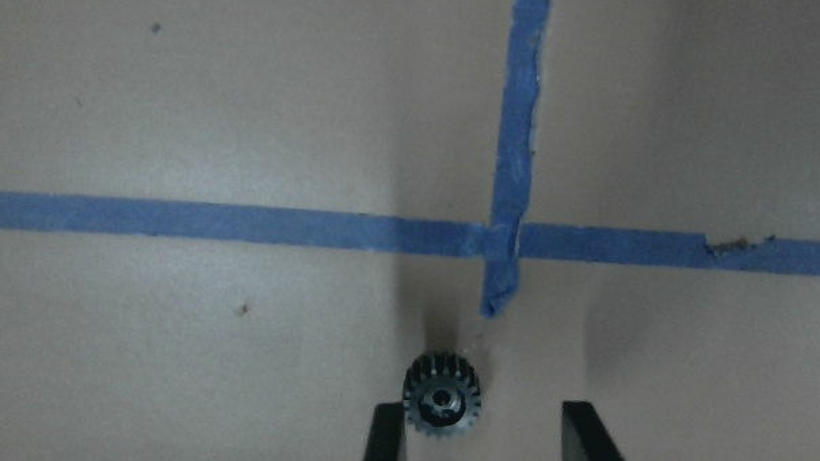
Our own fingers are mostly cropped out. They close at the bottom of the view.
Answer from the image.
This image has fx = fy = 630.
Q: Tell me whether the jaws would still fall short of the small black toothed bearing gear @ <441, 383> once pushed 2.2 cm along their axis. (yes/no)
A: no
